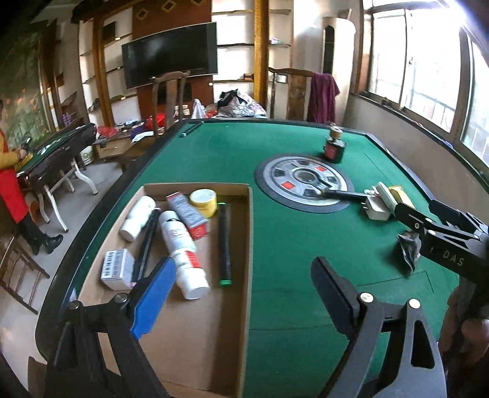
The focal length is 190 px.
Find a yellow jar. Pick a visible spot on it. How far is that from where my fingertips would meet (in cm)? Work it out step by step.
Where the fingertips would meet: at (243, 255), depth ≈ 13.1 cm
Yellow jar: at (204, 202), depth ≈ 28.1 cm
Forward = object depth - fingertip depth = 28.1 - 13.1 = 15.0 cm
Right of the fingertips ≈ -5.9 cm
Down from the fingertips ≈ -4.0 cm
Straight-line distance = √(forward² + right² + down²) = √(15.0² + (-5.9)² + (-4.0)²) = 16.6 cm
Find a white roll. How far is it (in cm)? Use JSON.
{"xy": [139, 215], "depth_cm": 26.3}
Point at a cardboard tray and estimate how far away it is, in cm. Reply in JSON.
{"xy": [196, 337], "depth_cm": 16.3}
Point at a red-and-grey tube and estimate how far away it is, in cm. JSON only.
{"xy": [188, 214], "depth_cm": 26.4}
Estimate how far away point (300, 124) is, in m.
0.695
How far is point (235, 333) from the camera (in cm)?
16.9
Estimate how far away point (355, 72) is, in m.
1.414
